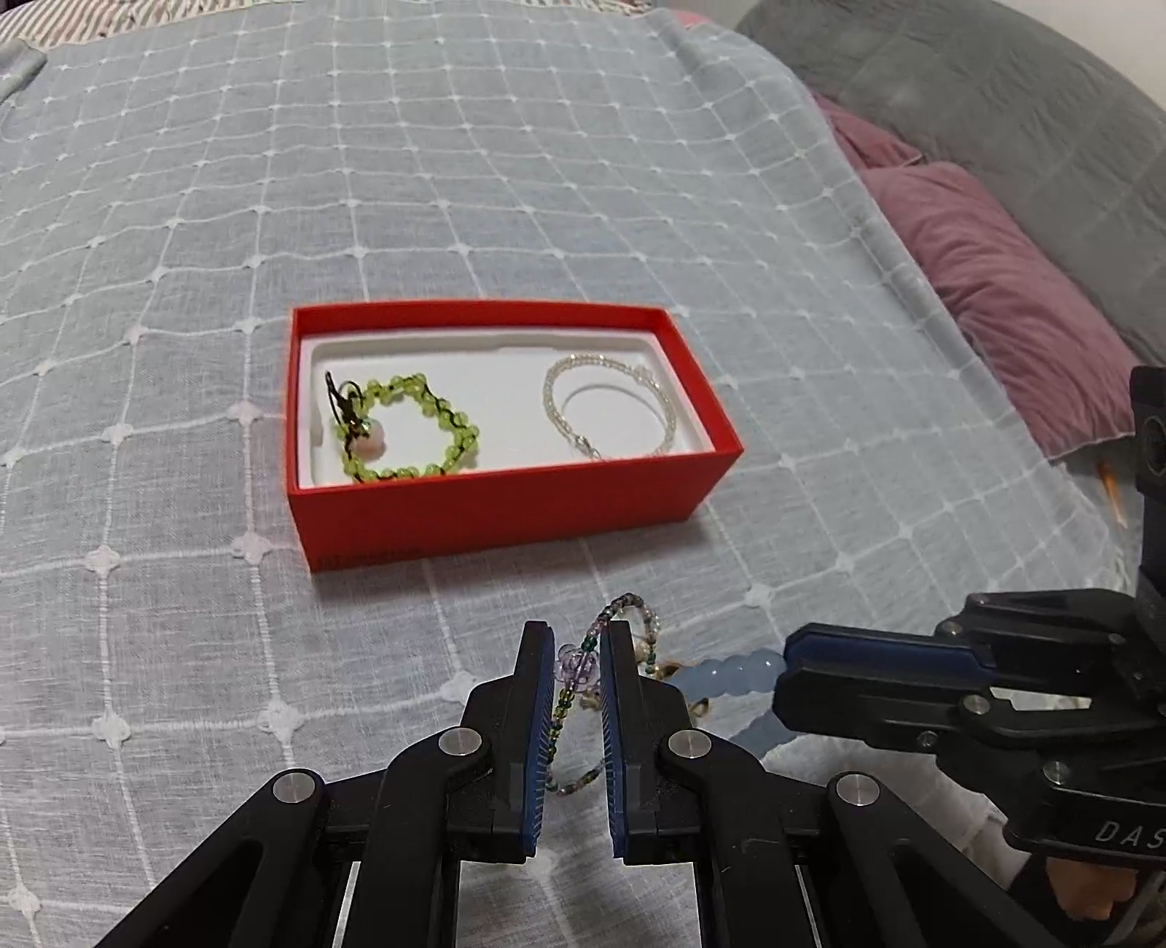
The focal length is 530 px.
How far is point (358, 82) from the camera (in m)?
0.442
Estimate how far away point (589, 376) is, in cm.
24.4
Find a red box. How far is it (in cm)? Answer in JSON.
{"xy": [350, 524], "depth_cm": 17.1}
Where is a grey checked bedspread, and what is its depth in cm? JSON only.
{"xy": [196, 179], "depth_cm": 30.4}
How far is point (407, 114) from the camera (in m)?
0.446
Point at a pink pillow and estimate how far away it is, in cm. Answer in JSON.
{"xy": [864, 143], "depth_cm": 81.1}
